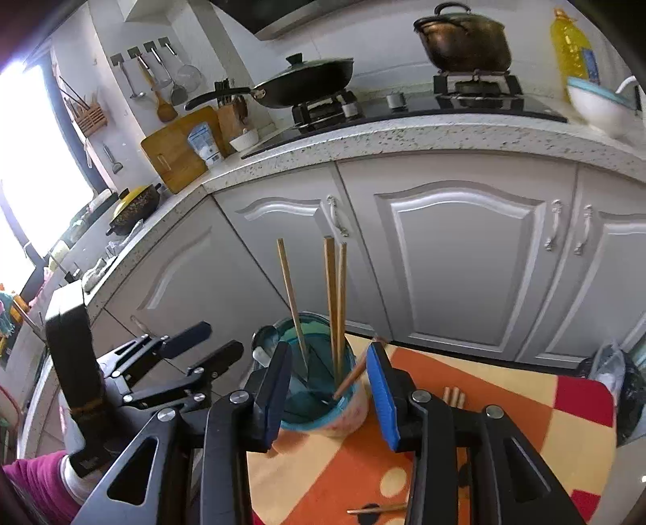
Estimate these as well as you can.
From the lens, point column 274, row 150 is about 19.3 in away.
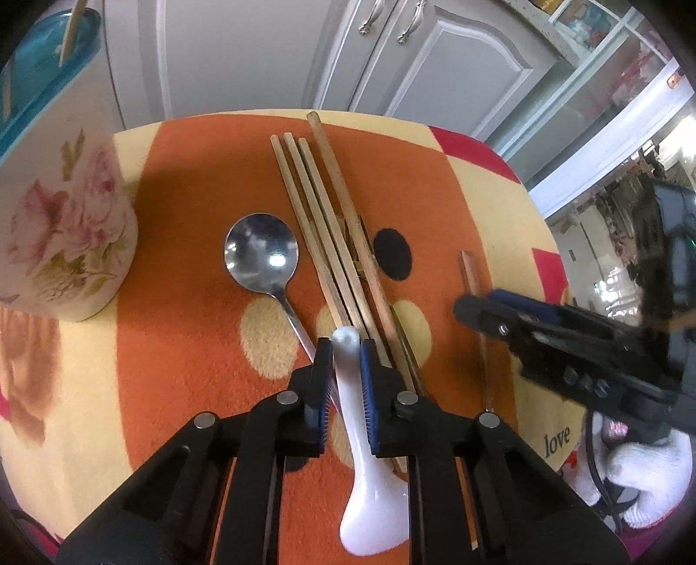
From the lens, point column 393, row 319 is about 5.6 in away.
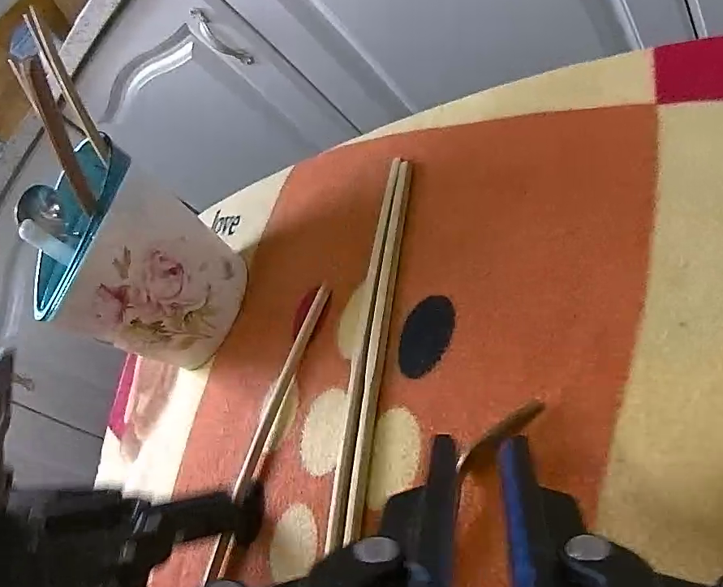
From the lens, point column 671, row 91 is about 6.8 in away.
